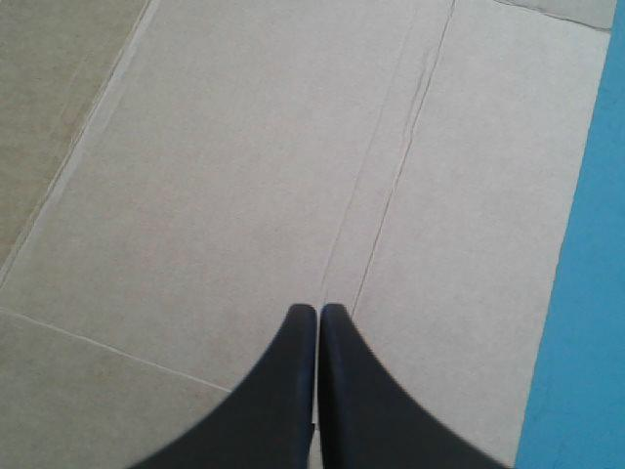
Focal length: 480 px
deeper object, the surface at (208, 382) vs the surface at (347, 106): The surface at (347, 106).
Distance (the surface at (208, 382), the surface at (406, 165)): 16.3 centimeters.
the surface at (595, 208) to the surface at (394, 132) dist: 12.2 centimeters.
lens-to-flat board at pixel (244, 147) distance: 28.7 centimeters.
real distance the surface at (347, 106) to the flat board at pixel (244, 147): 6.7 centimeters.
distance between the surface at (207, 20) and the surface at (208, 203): 12.2 centimeters.
